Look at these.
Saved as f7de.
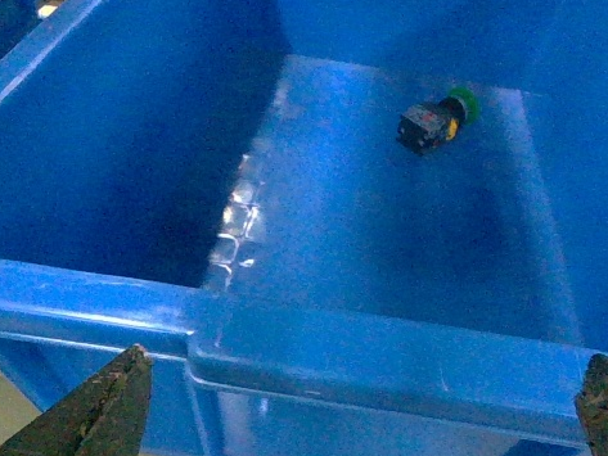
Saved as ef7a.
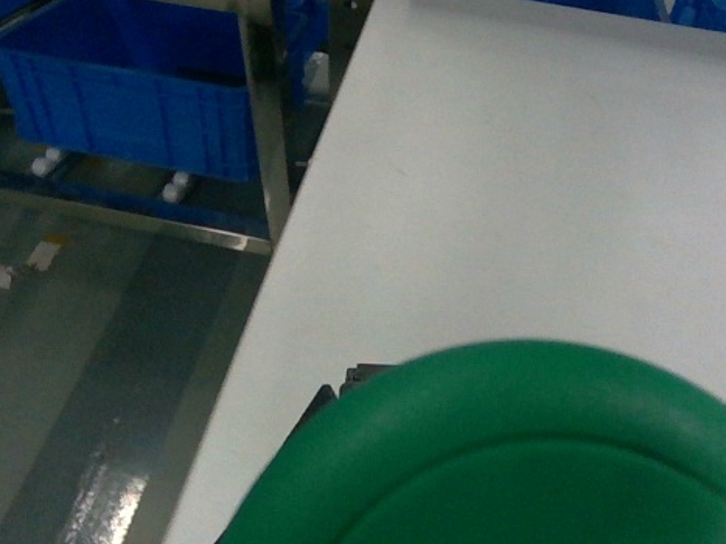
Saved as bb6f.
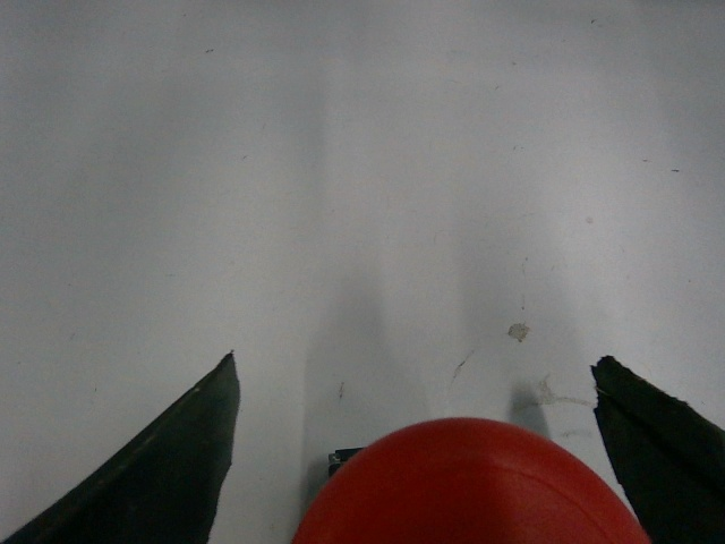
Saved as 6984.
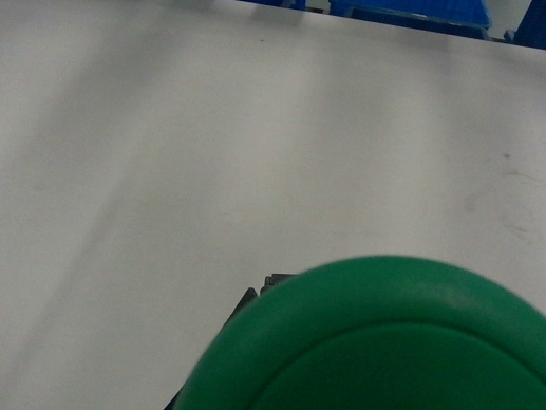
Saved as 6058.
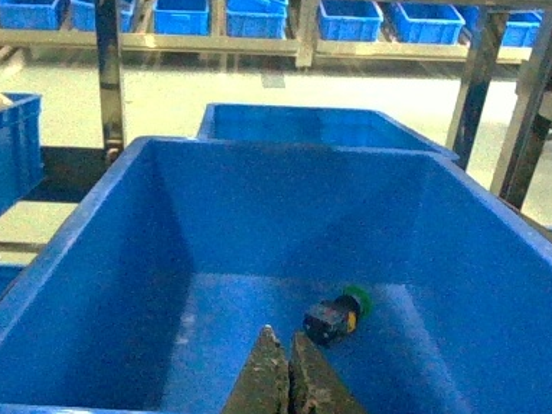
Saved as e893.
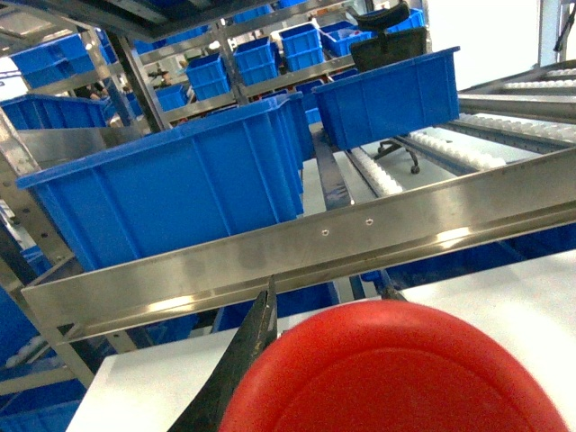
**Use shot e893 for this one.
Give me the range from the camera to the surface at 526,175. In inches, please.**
17.3

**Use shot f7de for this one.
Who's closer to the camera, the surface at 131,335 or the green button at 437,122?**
surface at 131,335

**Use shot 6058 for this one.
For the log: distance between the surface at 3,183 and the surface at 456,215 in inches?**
27.0

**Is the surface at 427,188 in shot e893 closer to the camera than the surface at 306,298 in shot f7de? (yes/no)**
no

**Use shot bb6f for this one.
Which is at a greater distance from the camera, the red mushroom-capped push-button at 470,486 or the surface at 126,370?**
surface at 126,370

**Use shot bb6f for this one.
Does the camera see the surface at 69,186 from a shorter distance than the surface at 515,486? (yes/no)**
no

